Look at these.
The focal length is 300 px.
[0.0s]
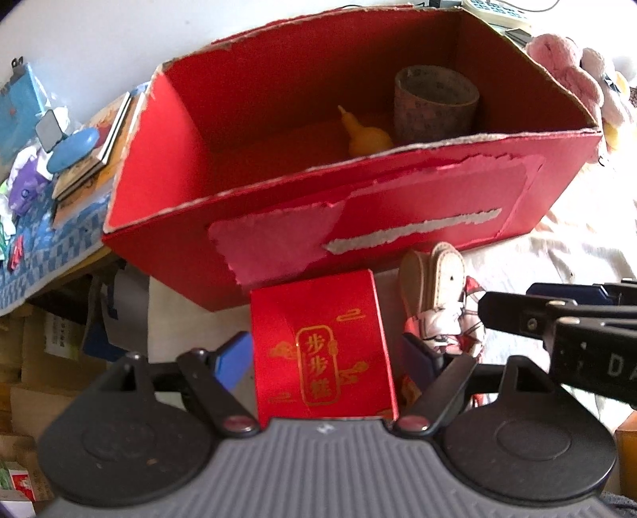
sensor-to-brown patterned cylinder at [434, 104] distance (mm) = 203
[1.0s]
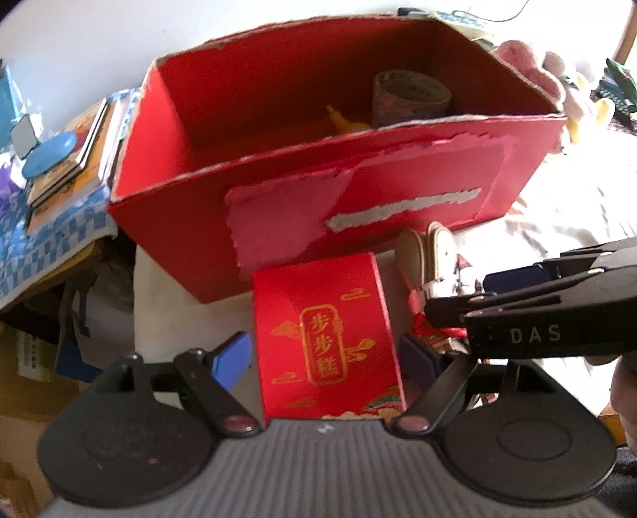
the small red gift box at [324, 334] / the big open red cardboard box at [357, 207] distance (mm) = 75
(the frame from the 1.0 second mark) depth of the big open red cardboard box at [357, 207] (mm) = 163
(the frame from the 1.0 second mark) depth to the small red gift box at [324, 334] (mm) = 169
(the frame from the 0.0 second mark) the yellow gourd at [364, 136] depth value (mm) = 240
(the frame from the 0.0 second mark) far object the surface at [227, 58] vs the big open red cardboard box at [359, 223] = surface at [227, 58]
